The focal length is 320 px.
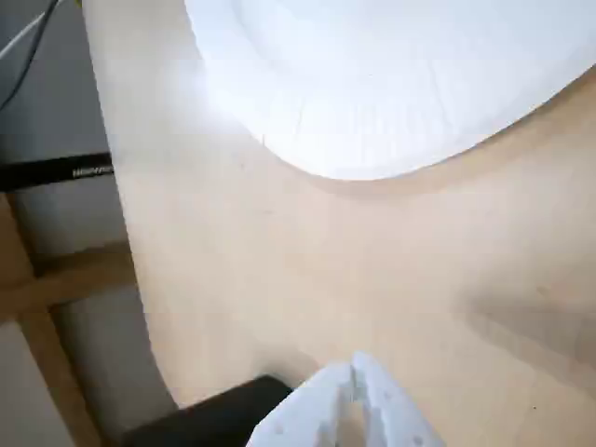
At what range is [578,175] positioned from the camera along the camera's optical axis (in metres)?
0.061

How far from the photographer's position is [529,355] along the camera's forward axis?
0.246ft

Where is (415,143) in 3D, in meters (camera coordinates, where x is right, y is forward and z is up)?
(0.035, 0.079, 0.024)

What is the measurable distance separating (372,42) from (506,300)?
0.072 metres

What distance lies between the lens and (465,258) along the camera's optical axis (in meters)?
0.081

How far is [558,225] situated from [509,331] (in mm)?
27

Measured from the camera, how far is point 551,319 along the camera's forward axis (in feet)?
0.230

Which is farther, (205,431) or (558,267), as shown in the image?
(205,431)

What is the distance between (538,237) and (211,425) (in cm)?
14.5

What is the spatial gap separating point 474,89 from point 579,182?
2.7 centimetres

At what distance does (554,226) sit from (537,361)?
3.2 cm

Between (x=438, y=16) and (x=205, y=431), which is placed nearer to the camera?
(x=438, y=16)

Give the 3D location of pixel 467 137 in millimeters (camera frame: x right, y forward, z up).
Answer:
(43, 71, 23)

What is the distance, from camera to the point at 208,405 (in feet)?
0.529

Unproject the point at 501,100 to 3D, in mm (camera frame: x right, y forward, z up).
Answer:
(46, 65, 29)

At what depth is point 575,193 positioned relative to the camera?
0.063m

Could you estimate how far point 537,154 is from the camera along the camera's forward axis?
0.212 feet

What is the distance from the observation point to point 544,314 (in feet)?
0.233

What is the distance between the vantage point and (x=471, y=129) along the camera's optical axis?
0.229 ft

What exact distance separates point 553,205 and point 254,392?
0.147 m
